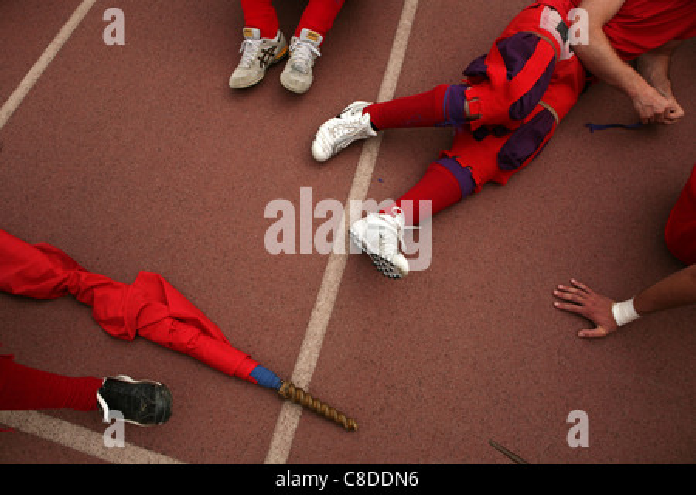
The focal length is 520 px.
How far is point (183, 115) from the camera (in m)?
2.076
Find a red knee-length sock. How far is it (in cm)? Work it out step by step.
Position in the image: (430, 192)
Edge pixels: (387, 214), (455, 178)
Span in the image = sqrt((455 - 387)**2 + (214 - 178)**2) = 77 px
Actual span ~ 26.8 cm
Distance from the camera = focal length * actual span / span in the image = 520 * 26.8 / 77 = 181.0 cm
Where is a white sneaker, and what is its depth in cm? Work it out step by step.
Position in the image: (382, 242)
Edge pixels: (367, 215), (402, 277)
Span in the image = sqrt((402 - 367)**2 + (277 - 215)**2) = 71 px
Actual span ~ 23.4 cm
Distance from the camera = focal length * actual span / span in the image = 520 * 23.4 / 71 = 171.4 cm
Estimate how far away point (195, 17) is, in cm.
224.4
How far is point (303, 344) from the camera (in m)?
1.788
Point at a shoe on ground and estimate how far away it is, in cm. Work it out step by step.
Position in the image: (135, 401)
Edge pixels: (98, 393), (170, 407)
Span in the image = sqrt((170 - 98)**2 + (407 - 393)**2) = 73 px
Actual span ~ 23.4 cm
Distance from the camera = focal length * actual span / span in the image = 520 * 23.4 / 73 = 166.7 cm
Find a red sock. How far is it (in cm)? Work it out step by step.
Position in the image: (410, 110)
Edge pixels: (370, 119), (443, 102)
Span in the image = sqrt((443 - 370)**2 + (119 - 102)**2) = 75 px
Actual span ~ 26.3 cm
Distance from the camera = focal length * actual span / span in the image = 520 * 26.3 / 75 = 182.3 cm
